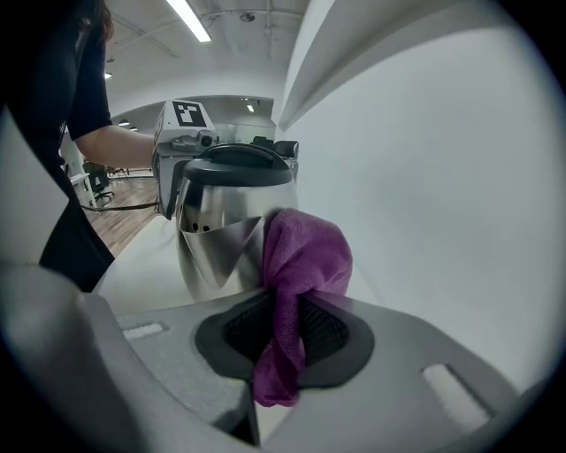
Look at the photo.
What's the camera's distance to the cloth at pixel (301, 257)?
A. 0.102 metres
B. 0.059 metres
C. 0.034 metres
A
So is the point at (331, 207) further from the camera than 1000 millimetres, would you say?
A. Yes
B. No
B
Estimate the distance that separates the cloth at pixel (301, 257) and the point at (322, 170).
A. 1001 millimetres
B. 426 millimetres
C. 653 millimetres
C
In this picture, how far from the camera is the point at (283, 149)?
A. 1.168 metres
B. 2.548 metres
A
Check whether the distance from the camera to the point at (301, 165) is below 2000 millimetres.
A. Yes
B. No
A
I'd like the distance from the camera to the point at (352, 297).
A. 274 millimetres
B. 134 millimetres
A
